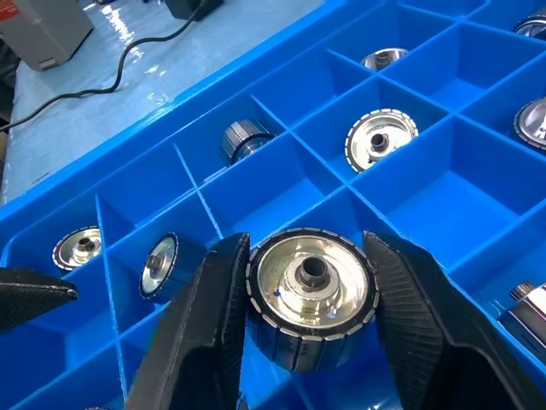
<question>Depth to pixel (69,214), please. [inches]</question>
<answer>Pixel (69,214) sits about 7.7 inches away.</answer>
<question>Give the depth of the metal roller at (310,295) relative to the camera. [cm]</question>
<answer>Looks like 8.2 centimetres.</answer>
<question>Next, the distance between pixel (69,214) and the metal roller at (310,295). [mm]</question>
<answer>approx 170 millimetres</answer>
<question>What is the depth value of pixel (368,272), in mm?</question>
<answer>Roughly 89 millimetres from the viewpoint.</answer>
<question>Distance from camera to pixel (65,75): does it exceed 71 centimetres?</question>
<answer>No.</answer>
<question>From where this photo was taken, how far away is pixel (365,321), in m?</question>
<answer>Its depth is about 0.079 metres.</answer>
